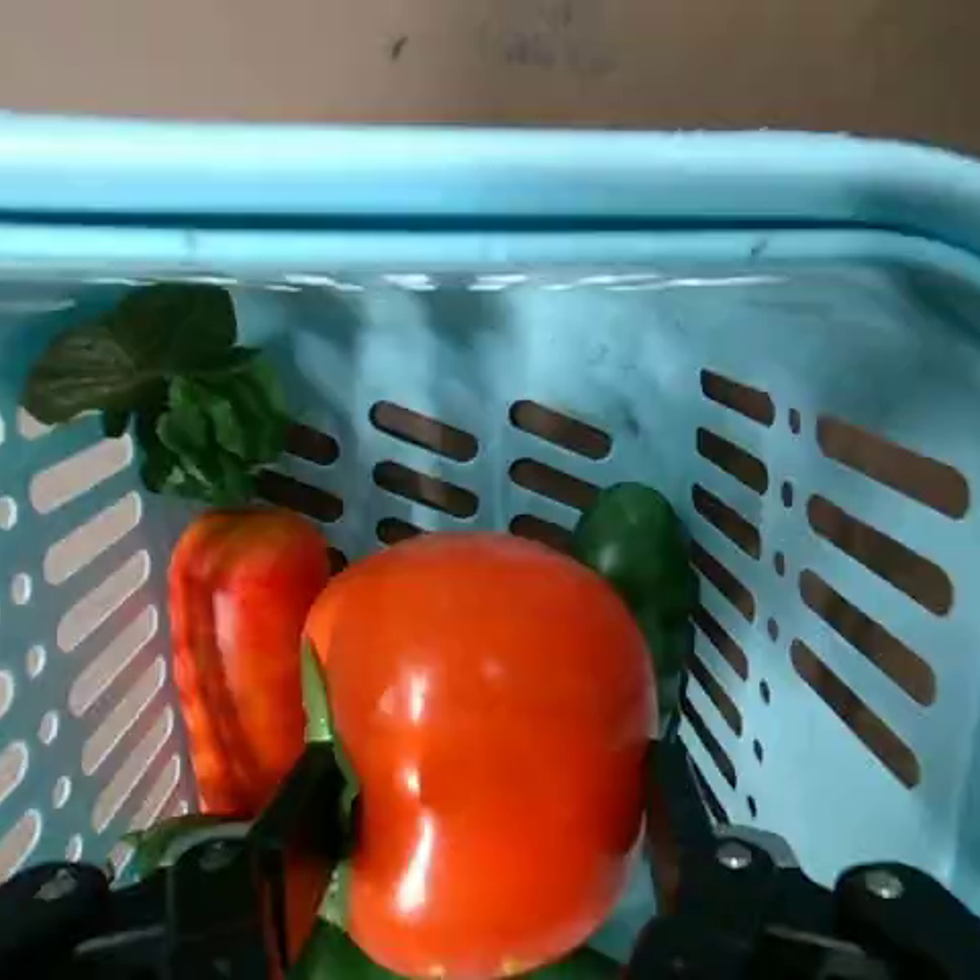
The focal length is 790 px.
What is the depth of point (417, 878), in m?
0.130
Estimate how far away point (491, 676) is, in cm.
13.3
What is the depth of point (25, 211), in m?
0.074
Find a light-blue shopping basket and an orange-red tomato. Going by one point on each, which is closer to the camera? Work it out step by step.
Light-blue shopping basket: pixel (499, 186), depth ~ 7.7 cm
Orange-red tomato: pixel (478, 727), depth ~ 13.1 cm
Depths: 7.7 < 13.1
Answer: light-blue shopping basket
